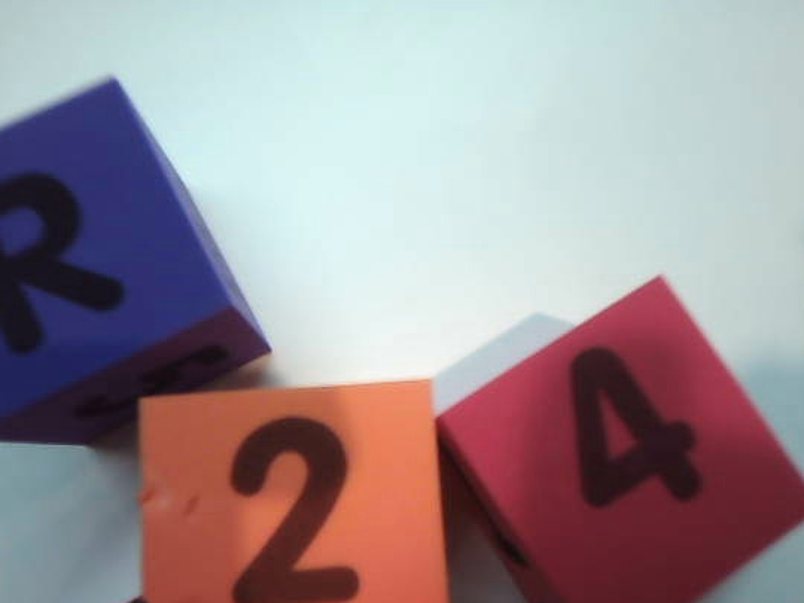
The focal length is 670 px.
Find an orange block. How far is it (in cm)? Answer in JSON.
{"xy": [295, 565], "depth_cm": 11.4}
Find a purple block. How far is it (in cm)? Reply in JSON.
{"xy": [81, 294], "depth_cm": 11.9}
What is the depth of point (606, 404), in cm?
12.2
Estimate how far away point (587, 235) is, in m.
0.180
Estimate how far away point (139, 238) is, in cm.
12.1
